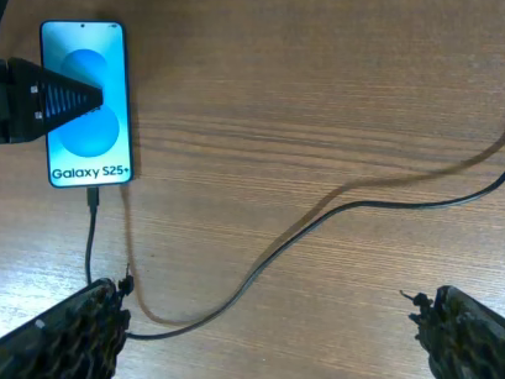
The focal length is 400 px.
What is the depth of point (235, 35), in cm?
37.5
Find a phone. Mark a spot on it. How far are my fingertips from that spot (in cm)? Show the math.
Where the fingertips would meet: pixel (278, 302), depth: about 9.5 cm
Phone: pixel (83, 45), depth: about 38.4 cm
Forward = object depth - fingertip depth = 38.4 - 9.5 = 28.9 cm
Right of the fingertips: about -18.8 cm
Down from the fingertips: about -14.1 cm
Total distance = sqrt(forward^2 + right^2 + down^2) = sqrt(28.9^2 + (-18.8)^2 + (-14.1)^2) = 37.2 cm
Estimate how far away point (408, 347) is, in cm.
33.8
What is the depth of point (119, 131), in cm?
39.3
